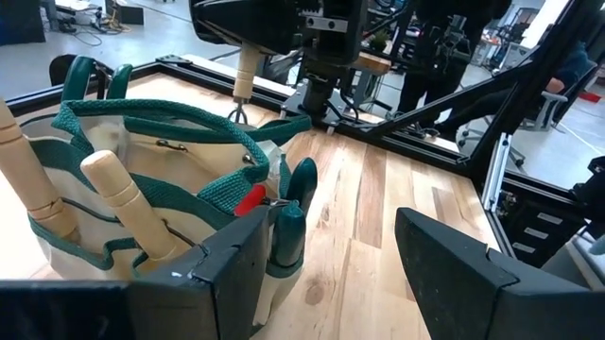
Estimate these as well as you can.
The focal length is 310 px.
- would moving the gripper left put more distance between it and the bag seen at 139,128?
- Nope.
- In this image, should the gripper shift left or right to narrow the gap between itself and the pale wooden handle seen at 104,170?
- Left.
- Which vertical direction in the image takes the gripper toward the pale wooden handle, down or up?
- Up.
